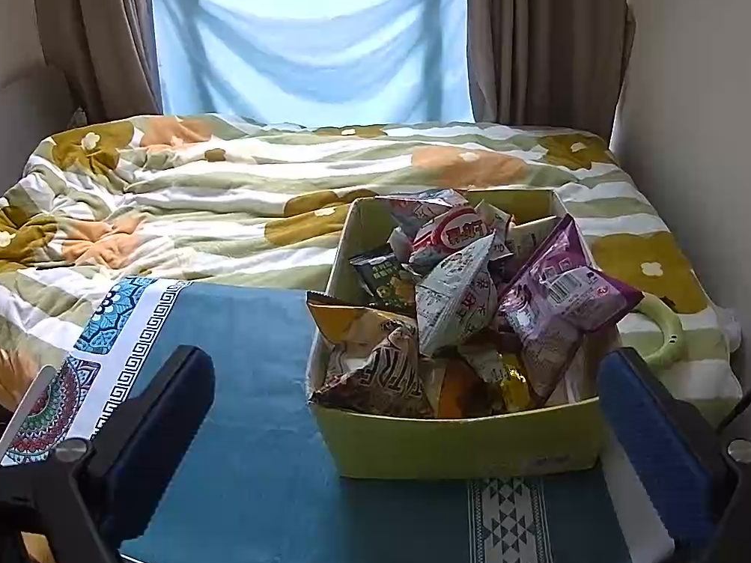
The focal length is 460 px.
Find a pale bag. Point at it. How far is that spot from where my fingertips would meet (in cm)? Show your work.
Where the fingertips would meet: pixel (408, 347), depth ≈ 12.9 cm
Pale bag: pixel (454, 302), depth ≈ 36.0 cm
Ahead = object depth − fingertip depth = 36.0 − 12.9 = 23.1 cm
Right of the fingertips ≈ 3.9 cm
Down from the fingertips ≈ 2.8 cm
Distance = √(ahead² + right² + down²) = √(23.1² + 3.9² + 2.8²) = 23.6 cm
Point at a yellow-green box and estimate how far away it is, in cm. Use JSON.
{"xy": [462, 441], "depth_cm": 31.5}
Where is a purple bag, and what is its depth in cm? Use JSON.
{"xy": [559, 302], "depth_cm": 34.7}
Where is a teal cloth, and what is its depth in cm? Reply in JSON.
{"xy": [267, 467], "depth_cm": 37.7}
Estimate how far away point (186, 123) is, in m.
1.404
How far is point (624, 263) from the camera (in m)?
0.861
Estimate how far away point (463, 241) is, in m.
0.440
